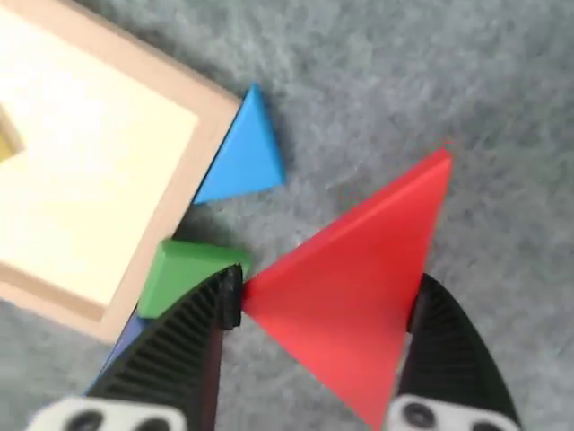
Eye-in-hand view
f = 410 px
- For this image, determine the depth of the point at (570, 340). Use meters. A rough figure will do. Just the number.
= 0.18
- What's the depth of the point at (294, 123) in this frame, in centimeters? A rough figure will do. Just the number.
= 14
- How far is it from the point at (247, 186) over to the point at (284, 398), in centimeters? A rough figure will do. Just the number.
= 12
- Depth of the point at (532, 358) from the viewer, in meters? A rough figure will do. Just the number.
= 0.19
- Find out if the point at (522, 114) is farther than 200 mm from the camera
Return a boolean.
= False
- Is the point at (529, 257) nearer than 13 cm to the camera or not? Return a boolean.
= False
